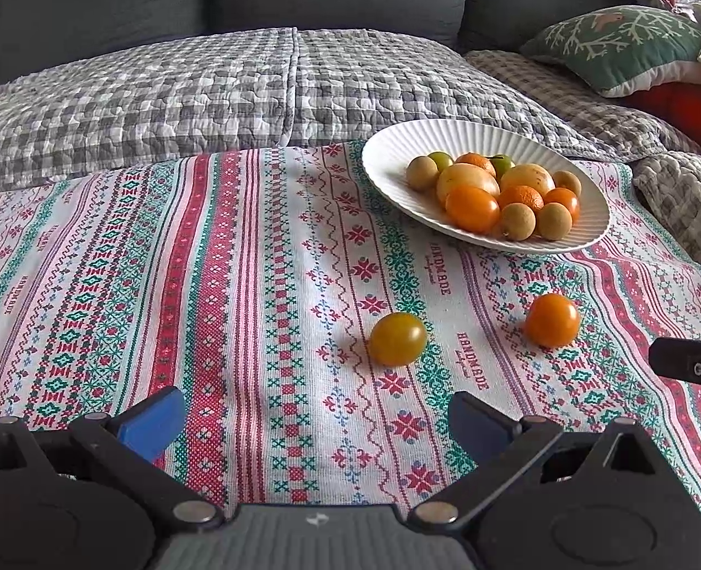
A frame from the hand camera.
The depth at the surface at (x=112, y=60) is 609 millimetres.
The depth at the surface at (x=639, y=105) is 484 millimetres.
Given the surface at (x=322, y=358) and the surface at (x=264, y=203), the farther one from the lens is the surface at (x=264, y=203).
Comparing the surface at (x=250, y=166) with the surface at (x=527, y=246), the nearer to the camera is the surface at (x=527, y=246).
The distance between the lens and the surface at (x=525, y=301) is 260 millimetres.
Going straight from the surface at (x=525, y=301) to the surface at (x=527, y=246) covers 36 millimetres.
